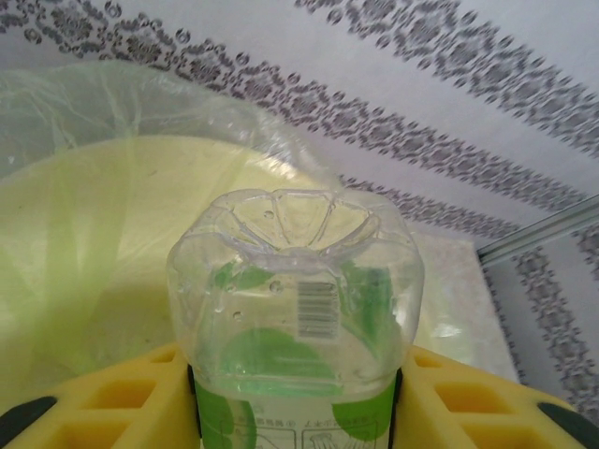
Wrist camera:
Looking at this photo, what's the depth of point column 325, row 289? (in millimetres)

69 millimetres.

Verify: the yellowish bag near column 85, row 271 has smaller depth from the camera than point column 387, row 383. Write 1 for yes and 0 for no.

0

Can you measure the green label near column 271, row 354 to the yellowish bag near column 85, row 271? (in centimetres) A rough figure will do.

They're about 26 centimetres apart.

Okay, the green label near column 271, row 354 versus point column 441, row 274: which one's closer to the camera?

The closer one is the green label near column 271, row 354.

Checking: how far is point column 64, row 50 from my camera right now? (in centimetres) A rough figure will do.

Looks like 34 centimetres.

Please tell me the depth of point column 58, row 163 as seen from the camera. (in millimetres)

About 169 millimetres from the camera.

